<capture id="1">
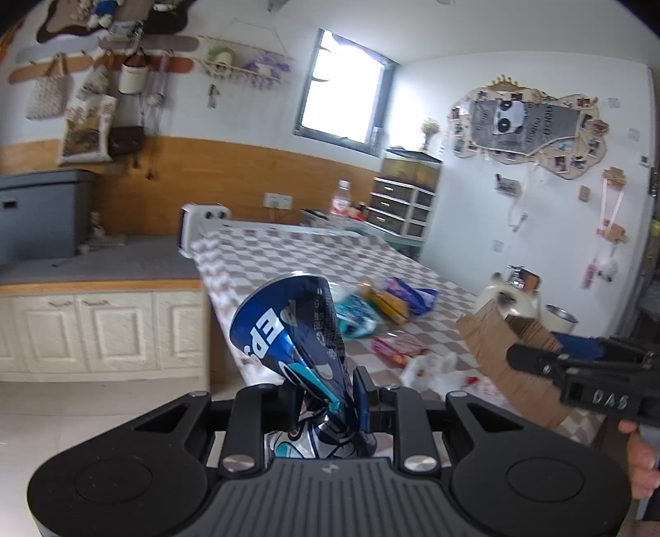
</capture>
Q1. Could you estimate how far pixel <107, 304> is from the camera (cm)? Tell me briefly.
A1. Measured from the camera, pixel <107, 304> is 97.9 cm away.

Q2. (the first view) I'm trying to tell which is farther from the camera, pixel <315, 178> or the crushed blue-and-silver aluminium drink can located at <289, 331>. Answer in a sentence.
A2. Of pixel <315, 178> and the crushed blue-and-silver aluminium drink can located at <289, 331>, the more distant from the viewpoint is pixel <315, 178>.

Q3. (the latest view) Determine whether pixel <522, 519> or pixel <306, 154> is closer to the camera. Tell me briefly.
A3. Depth-wise, of pixel <522, 519> and pixel <306, 154>, the nearer is pixel <522, 519>.

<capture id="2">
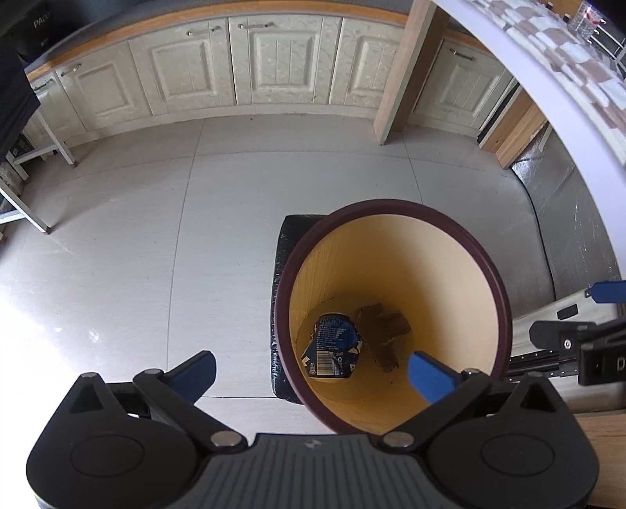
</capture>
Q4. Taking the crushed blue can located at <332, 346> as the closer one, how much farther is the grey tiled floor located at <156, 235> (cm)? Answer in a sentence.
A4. Along the depth axis, the grey tiled floor located at <156, 235> lies beyond the crushed blue can located at <332, 346> by 35.6 cm.

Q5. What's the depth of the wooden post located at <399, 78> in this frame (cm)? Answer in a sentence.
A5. The picture puts the wooden post located at <399, 78> at a depth of 71.6 cm.

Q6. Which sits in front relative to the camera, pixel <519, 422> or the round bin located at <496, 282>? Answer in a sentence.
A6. Out of pixel <519, 422> and the round bin located at <496, 282>, closest to the camera is pixel <519, 422>.

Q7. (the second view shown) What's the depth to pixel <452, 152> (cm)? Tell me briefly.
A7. The camera depth at pixel <452, 152> is 102.2 cm.

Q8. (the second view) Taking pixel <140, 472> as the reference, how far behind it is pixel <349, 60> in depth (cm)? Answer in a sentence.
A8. Taking pixel <140, 472> as the reference, pixel <349, 60> is farther away by 71.5 cm.

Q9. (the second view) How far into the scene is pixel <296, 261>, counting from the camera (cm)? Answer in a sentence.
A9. Relative to the camera, pixel <296, 261> sits at a depth of 26.2 cm.

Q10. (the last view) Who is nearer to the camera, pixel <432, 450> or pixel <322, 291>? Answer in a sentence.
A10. Weighing pixel <432, 450> against pixel <322, 291> for camera distance, the nearer is pixel <432, 450>.

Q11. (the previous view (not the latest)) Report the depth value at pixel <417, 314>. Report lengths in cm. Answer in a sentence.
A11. From where the picture was taken, pixel <417, 314> is about 58.8 cm away.

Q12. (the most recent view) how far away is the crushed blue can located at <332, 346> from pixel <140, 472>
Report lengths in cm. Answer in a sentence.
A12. A string stretched from pixel <140, 472> to the crushed blue can located at <332, 346> would measure 40.7 cm.

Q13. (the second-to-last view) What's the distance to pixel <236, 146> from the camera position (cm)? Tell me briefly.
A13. The distance between the lens and pixel <236, 146> is 148.4 cm.

